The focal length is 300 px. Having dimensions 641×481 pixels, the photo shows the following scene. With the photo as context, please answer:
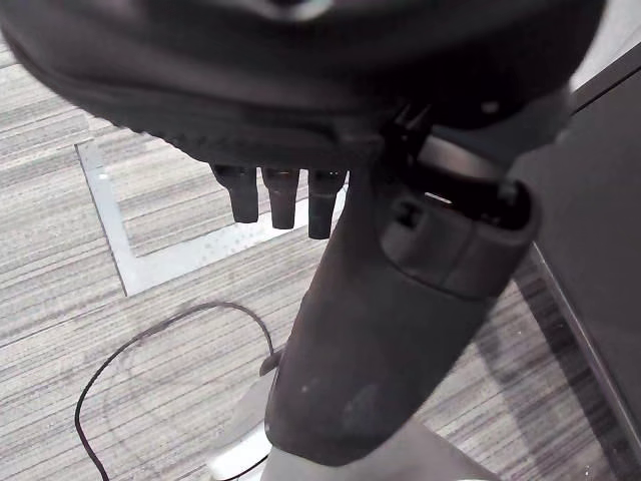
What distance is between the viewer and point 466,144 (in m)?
0.05

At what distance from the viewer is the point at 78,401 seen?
1.696 feet

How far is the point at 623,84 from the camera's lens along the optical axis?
25.1 centimetres

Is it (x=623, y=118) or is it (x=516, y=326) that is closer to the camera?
(x=623, y=118)

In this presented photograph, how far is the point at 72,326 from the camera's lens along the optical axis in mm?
553

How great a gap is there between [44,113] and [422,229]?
887 mm

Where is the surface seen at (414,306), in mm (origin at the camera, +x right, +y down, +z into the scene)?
(21, 12, 68)

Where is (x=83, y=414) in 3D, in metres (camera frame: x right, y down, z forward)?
(-0.405, 0.275, 0.512)

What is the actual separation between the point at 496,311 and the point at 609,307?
1.244 ft

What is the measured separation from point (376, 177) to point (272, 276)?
59.0 cm

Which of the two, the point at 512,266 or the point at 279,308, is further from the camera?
the point at 279,308

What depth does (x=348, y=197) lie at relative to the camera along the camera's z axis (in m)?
0.08

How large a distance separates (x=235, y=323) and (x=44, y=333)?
33.6 centimetres

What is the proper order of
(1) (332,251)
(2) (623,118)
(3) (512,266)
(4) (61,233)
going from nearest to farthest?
(3) (512,266)
(1) (332,251)
(2) (623,118)
(4) (61,233)

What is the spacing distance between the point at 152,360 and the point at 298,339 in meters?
0.58

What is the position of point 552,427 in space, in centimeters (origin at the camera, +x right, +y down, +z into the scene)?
(52.1, 39.7, 68.7)

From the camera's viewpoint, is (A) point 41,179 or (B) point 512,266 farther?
(A) point 41,179

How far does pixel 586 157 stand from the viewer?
30.6 cm

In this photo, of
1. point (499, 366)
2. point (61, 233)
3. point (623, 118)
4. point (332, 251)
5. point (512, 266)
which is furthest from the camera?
point (499, 366)

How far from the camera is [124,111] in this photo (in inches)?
2.31

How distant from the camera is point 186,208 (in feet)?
2.09

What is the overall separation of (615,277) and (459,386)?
436 mm

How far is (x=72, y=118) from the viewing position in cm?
64.2
